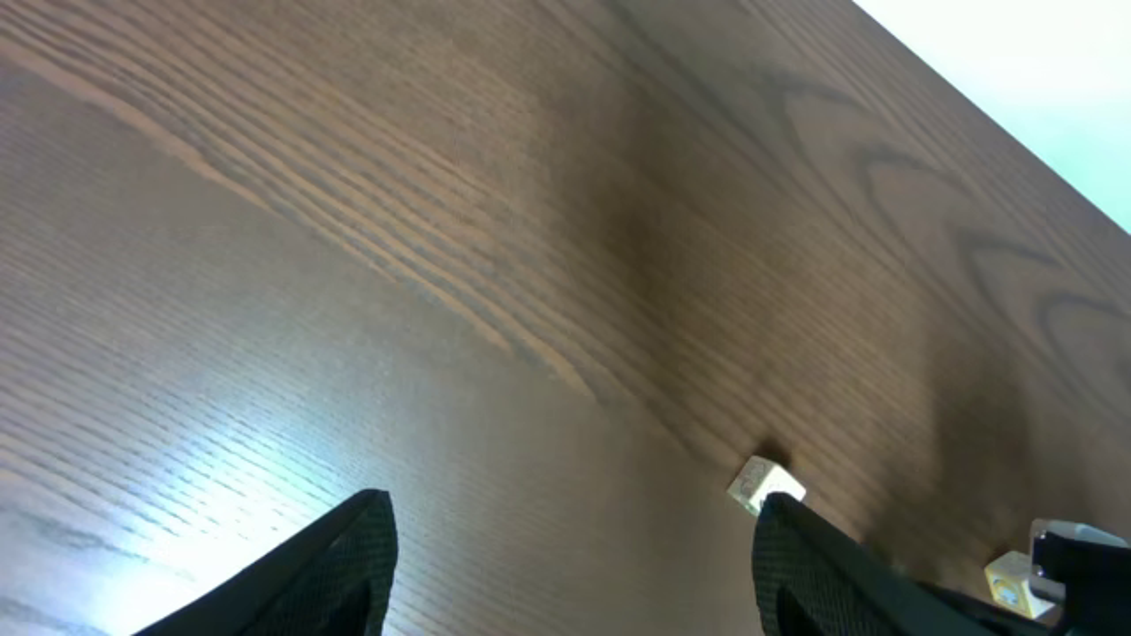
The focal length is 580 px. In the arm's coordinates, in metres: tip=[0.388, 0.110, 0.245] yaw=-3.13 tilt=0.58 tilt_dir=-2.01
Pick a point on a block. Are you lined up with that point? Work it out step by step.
Block: at (764, 477)
Spot straight below the gripper: (450, 398)
Error right in the image ≈ 0.193 m
Error up in the image ≈ -0.050 m
Image right, in the arm's axes = (cos(yaw), sin(yaw)) = (cos(-3.13), sin(-3.13)) = (-1.000, -0.012)
Image up, in the arm's axes = (-sin(yaw), cos(yaw)) = (0.012, -1.000)
Move = error right · image right + error up · image up = 0.193 · (-1.000, -0.012) + (-0.050) · (0.012, -1.000) = (-0.194, 0.048) m
New position = tip + move = (0.388, 0.110) + (-0.194, 0.048) = (0.194, 0.158) m
Length of the move = √((-0.194)² + 0.048²) = 0.200 m
Lined up (within 0.02 m)? 0.200 ≥ 0.02, so no
